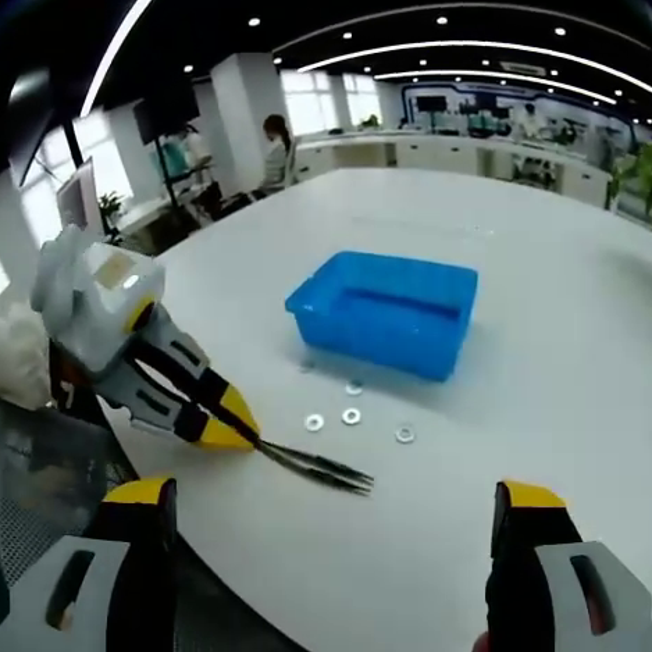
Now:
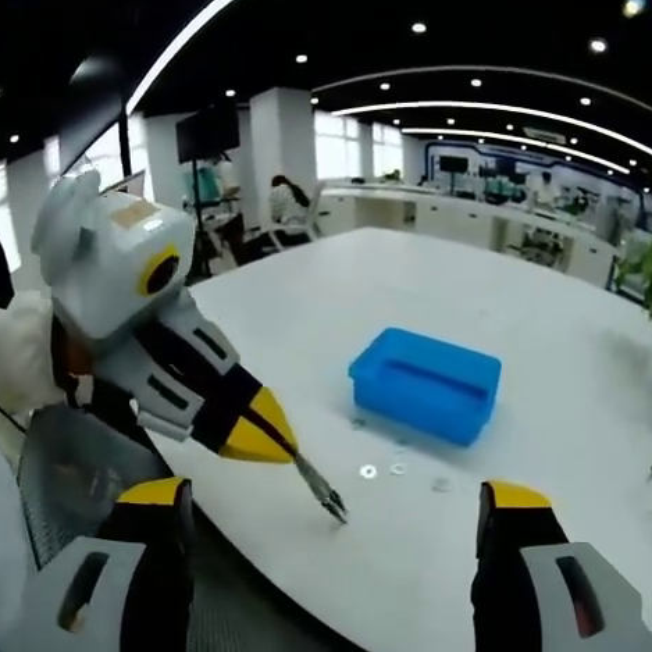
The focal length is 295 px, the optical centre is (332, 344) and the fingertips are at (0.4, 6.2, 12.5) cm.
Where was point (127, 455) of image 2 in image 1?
[79, 436]
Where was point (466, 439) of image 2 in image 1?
[440, 373]
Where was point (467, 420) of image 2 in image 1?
[440, 349]
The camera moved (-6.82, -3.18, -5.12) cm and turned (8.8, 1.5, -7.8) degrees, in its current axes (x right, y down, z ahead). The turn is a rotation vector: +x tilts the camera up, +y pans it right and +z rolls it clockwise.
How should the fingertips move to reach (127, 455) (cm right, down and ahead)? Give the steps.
Same point in image 1: (79, 436)
Lens distortion: too large to triangulate
Depth ≈ 24.8 cm
Right of the camera ≈ -22.4 cm
Down from the camera ≈ 12.1 cm
Offset = (right, down, depth) - fingertips = (-22.4, 12.1, 24.8) - (0.4, 6.2, 12.5) = (-22.8, 5.9, 12.3) cm
Would closing now pinch that exact spot? no
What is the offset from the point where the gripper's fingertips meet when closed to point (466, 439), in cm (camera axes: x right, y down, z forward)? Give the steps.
Same point in image 1: (440, 373)
Lens distortion: too large to triangulate
Depth ≈ 28.4 cm
Right of the camera ≈ 14.5 cm
Down from the camera ≈ 10.4 cm
Offset = (right, down, depth) - fingertips = (14.5, 10.4, 28.4) - (0.4, 6.2, 12.5) = (14.1, 4.2, 15.9) cm
Would closing now pinch that exact spot? no
